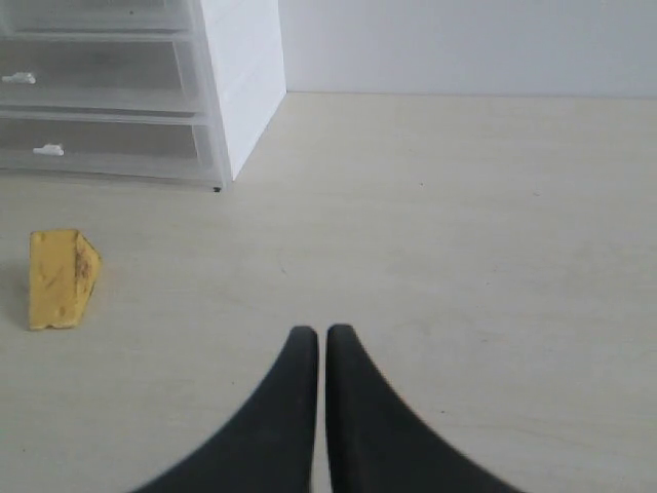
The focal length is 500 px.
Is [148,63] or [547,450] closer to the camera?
[547,450]

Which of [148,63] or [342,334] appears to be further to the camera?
[148,63]

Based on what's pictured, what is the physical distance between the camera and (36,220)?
471mm

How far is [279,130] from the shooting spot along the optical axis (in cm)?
59.8

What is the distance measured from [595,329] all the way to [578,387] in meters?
0.05

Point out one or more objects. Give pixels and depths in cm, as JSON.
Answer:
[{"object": "yellow sponge", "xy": [61, 278], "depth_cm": 36.6}]

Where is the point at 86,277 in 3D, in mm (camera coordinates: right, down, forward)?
(-180, 39, 383)

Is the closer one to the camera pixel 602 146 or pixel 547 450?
pixel 547 450

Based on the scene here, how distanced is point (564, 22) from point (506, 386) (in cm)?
45.1

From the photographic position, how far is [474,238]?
41.6cm

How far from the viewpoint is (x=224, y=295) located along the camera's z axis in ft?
1.24

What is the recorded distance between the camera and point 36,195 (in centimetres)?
50.5

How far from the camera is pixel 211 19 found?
434 mm

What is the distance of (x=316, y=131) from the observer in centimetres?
59.1

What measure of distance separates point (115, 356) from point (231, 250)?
12.3 centimetres

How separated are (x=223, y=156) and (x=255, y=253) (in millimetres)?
122

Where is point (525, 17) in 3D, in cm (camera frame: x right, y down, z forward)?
(22.5, -23.5, 57.8)

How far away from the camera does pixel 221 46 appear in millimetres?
458
